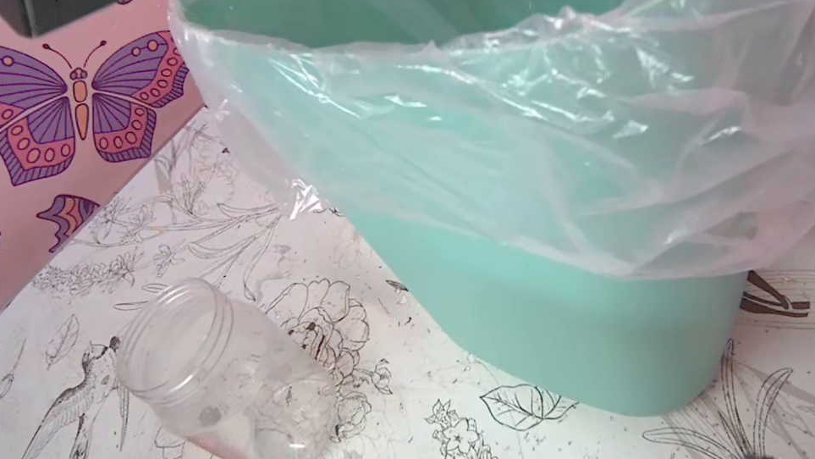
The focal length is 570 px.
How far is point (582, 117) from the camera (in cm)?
12.2
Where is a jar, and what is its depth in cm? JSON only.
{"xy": [234, 387], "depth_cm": 30.3}
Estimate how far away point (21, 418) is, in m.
0.49
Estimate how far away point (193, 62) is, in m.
0.20
